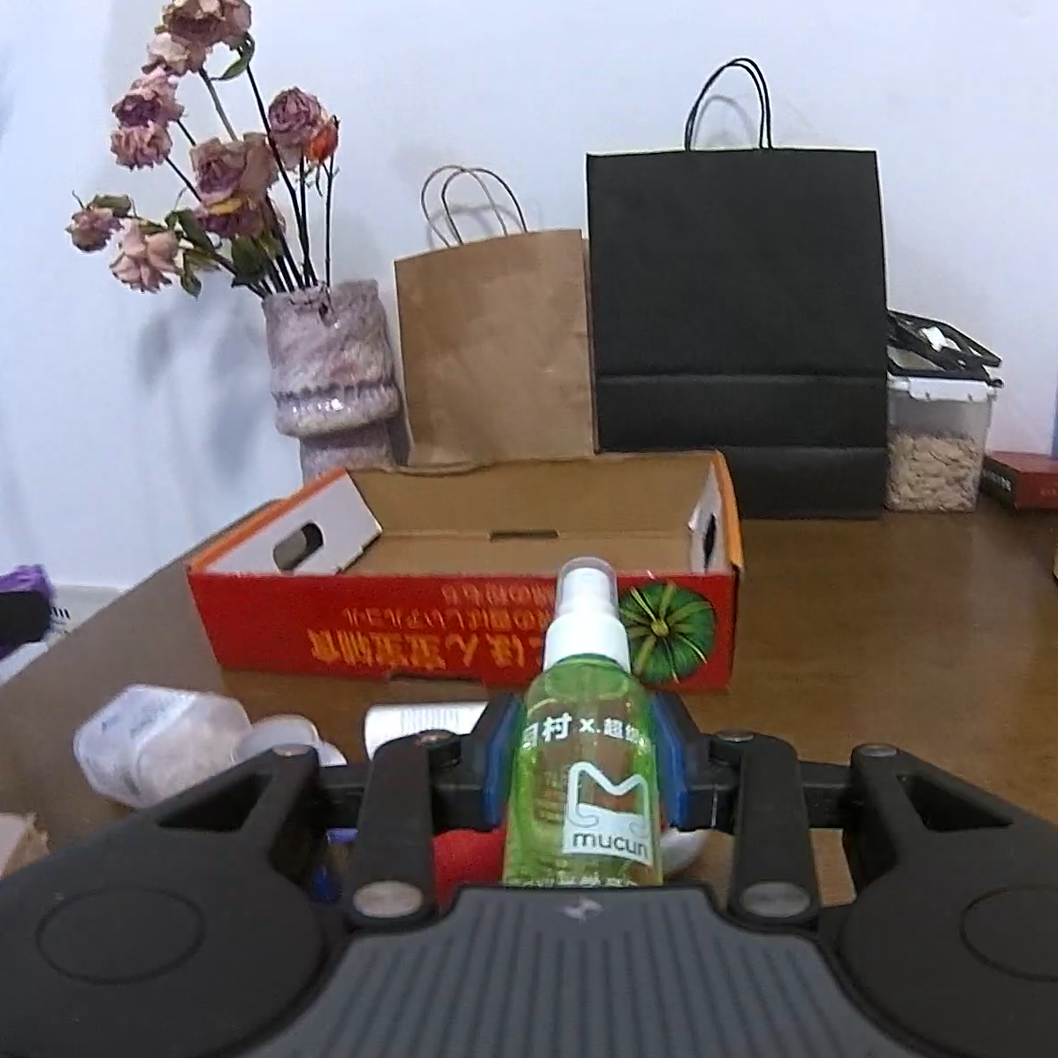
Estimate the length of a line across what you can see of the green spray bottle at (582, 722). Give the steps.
Physical span: about 2.5 cm
Edges: (521, 723), (654, 722)
Span in the image = sqrt((654 - 521)^2 + (723 - 722)^2) = 133 px
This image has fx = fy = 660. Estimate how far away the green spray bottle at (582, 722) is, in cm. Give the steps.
Depth = focal length * physical span / span in the image = 660 * 2.5 / 133 = 12.4 cm
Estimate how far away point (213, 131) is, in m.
0.60
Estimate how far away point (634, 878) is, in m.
0.09
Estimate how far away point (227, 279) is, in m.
0.68
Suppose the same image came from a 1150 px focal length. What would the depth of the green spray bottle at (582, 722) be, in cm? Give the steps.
Depth = focal length * physical span / span in the image = 1150 * 2.5 / 133 = 21.6 cm
